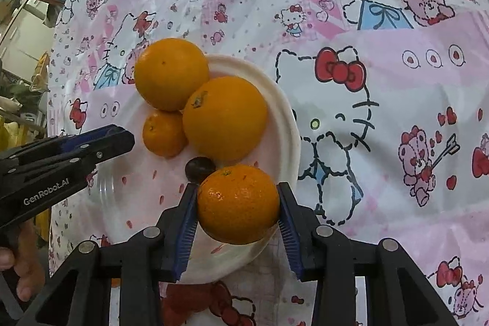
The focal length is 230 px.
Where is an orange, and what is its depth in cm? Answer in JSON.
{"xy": [238, 204], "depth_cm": 9.4}
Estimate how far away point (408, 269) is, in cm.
4.8
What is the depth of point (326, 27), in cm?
16.7
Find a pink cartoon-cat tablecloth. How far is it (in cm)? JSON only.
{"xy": [412, 93], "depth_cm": 12.0}
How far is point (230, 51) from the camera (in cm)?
20.7
